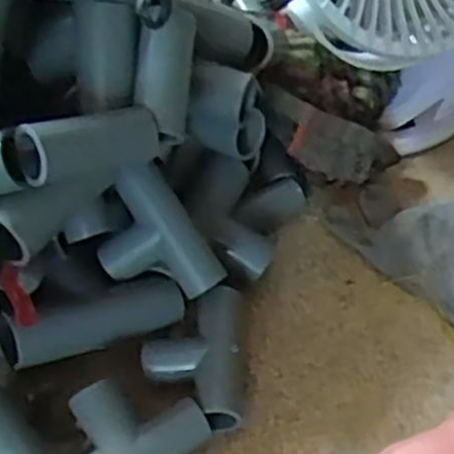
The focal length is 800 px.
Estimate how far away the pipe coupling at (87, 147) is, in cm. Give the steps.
Edge pixels: (16, 159), (157, 130)
Real size ~ 7.0 cm
Size in pixels = sqrt((157 - 16)**2 + (159 - 130)**2) = 144 px
Distance from the camera = focal length * real size / size in pixels = 800 * 7.0 / 144 = 38.9 cm
